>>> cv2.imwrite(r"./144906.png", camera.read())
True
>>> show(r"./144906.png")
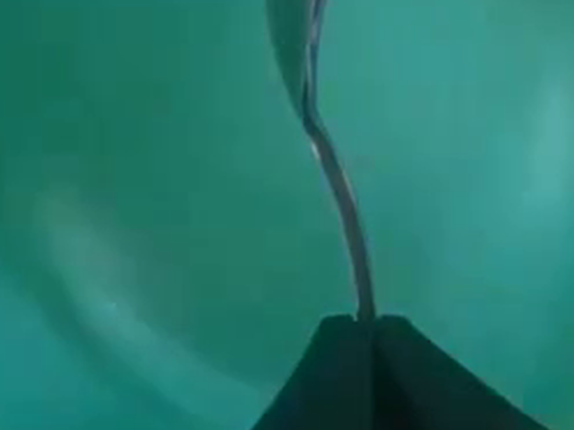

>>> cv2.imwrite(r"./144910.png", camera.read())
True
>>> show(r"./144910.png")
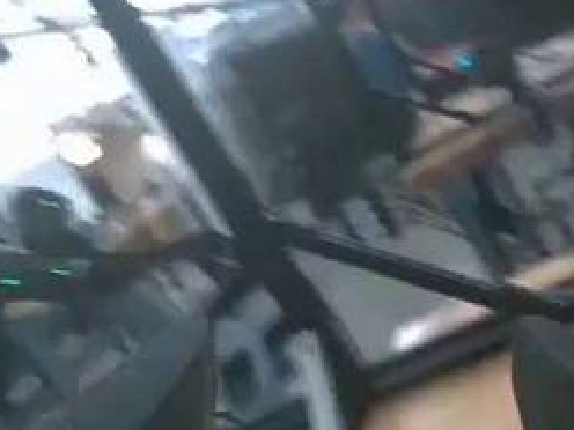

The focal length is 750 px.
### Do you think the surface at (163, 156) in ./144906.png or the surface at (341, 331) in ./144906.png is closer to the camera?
the surface at (341, 331) in ./144906.png

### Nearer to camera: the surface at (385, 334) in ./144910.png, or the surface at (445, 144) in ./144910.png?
the surface at (385, 334) in ./144910.png

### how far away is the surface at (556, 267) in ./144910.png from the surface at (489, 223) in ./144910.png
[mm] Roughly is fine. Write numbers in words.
one thousand four hundred twenty millimetres

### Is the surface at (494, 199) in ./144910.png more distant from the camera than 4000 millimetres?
no

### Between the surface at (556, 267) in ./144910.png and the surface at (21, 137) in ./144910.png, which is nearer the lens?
the surface at (556, 267) in ./144910.png

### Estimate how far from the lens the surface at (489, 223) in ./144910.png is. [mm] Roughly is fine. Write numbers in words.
two thousand two hundred fifty-five millimetres

